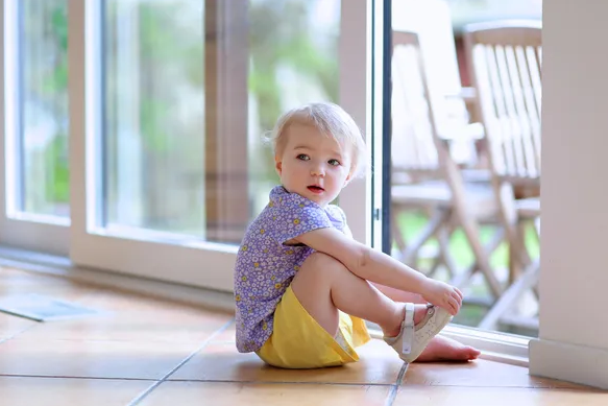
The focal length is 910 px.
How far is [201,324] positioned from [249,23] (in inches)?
30.6

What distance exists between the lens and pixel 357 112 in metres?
1.70

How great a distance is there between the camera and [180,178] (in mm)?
2315

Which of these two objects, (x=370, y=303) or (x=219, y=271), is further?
(x=219, y=271)

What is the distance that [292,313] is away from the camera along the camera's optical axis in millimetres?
1407

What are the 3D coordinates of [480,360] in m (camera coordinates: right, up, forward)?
(0.29, -0.26, 1.50)

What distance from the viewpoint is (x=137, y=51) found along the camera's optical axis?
241 centimetres

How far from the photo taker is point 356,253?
4.52 ft

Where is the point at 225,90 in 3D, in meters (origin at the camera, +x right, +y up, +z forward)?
(-0.19, 0.27, 2.21)

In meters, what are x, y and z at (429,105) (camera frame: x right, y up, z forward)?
(0.44, 0.34, 3.15)

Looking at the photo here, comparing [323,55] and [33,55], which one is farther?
[33,55]

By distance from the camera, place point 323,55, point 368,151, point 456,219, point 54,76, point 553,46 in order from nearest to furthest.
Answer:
point 553,46 < point 368,151 < point 323,55 < point 54,76 < point 456,219

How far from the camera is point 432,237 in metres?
3.84

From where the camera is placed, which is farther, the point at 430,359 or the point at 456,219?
the point at 456,219

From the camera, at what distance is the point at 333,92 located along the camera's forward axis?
1954 mm

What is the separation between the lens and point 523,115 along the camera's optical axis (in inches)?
119

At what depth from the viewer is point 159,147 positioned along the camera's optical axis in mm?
2378

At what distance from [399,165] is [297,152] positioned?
2122 mm

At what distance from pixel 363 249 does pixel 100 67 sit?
1.29 meters

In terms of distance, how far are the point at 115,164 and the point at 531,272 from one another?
1.42m

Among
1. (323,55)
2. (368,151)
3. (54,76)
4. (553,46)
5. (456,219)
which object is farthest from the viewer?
(456,219)

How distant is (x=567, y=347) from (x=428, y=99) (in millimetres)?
1884

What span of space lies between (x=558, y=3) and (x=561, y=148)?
0.21m
